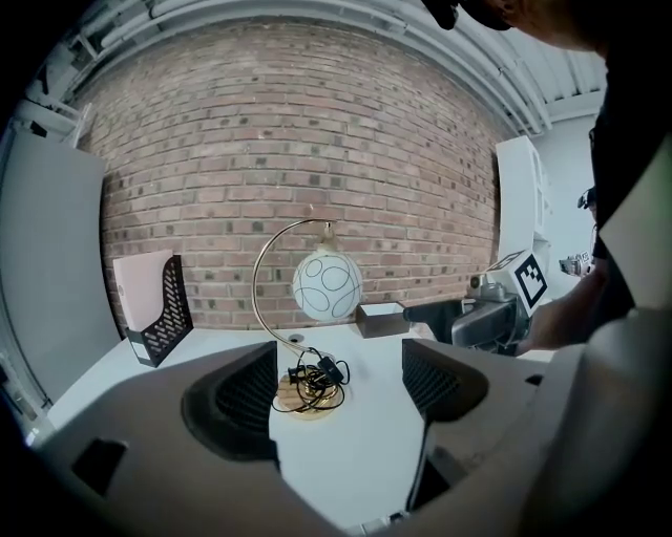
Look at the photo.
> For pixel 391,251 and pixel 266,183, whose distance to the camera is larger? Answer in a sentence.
Of the pair pixel 391,251 and pixel 266,183, the one farther out is pixel 391,251.
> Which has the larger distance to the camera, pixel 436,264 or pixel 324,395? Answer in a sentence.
Seen from the camera, of pixel 436,264 and pixel 324,395 the further one is pixel 436,264.
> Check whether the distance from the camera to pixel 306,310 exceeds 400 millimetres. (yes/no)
No
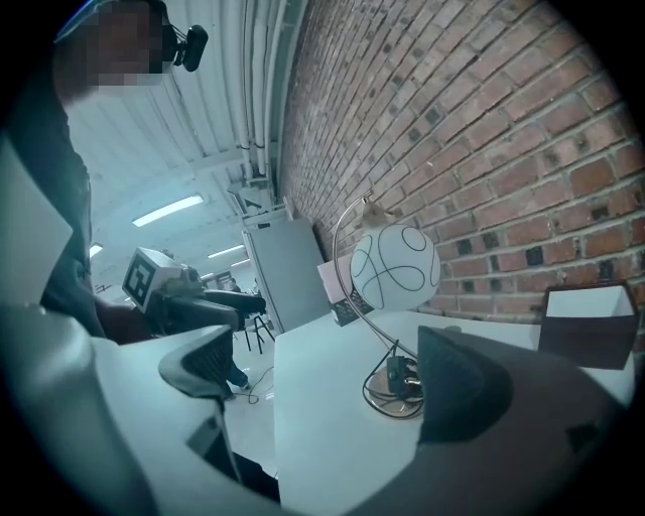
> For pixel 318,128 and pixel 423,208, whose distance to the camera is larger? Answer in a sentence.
Of the pair pixel 318,128 and pixel 423,208, the one farther out is pixel 318,128.
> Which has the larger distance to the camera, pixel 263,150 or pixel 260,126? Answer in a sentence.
Seen from the camera, of pixel 263,150 and pixel 260,126 the further one is pixel 263,150.
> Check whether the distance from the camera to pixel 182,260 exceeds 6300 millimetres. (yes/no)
No
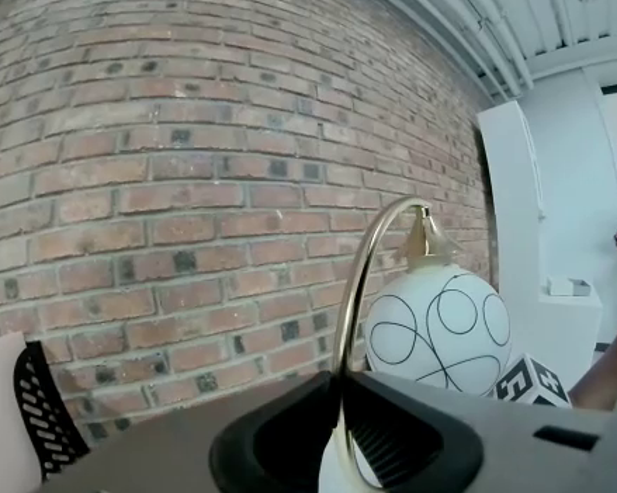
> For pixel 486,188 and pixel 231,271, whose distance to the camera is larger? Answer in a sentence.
Of the pair pixel 486,188 and pixel 231,271, the one farther out is pixel 486,188.
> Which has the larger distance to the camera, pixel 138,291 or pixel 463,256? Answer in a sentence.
Seen from the camera, of pixel 138,291 and pixel 463,256 the further one is pixel 463,256.
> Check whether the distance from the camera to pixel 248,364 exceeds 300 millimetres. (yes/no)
Yes
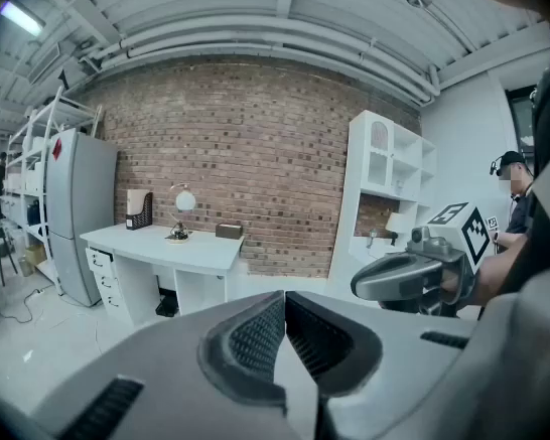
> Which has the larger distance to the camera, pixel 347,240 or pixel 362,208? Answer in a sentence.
Seen from the camera, of pixel 347,240 and pixel 362,208 the further one is pixel 362,208.
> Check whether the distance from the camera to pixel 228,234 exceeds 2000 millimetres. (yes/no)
No
